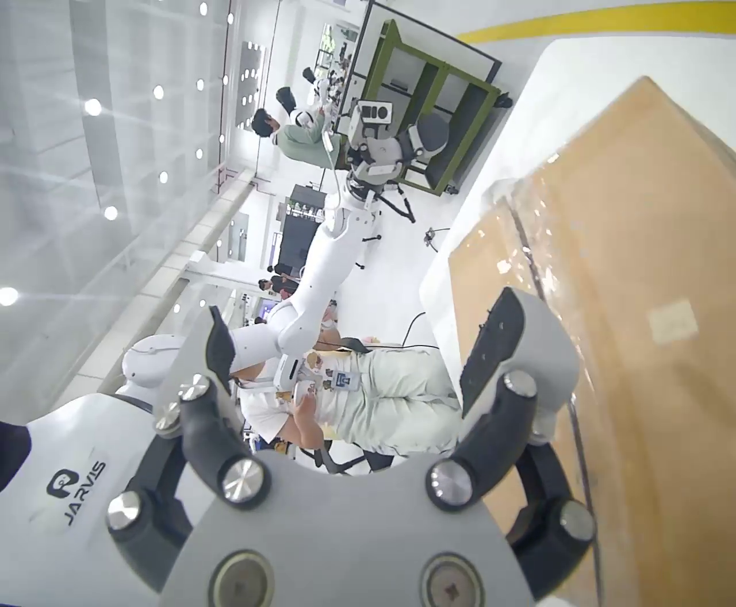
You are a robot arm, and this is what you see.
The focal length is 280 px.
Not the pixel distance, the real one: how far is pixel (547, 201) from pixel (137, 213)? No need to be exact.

19 feet.

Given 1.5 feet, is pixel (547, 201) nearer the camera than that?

Yes.

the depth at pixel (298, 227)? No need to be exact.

17 feet.

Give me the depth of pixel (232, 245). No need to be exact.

20 feet.

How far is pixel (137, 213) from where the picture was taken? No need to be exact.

14 feet.

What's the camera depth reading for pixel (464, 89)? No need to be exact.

5 feet.

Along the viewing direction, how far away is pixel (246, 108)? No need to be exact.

19 feet.

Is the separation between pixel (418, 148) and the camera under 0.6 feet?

No.

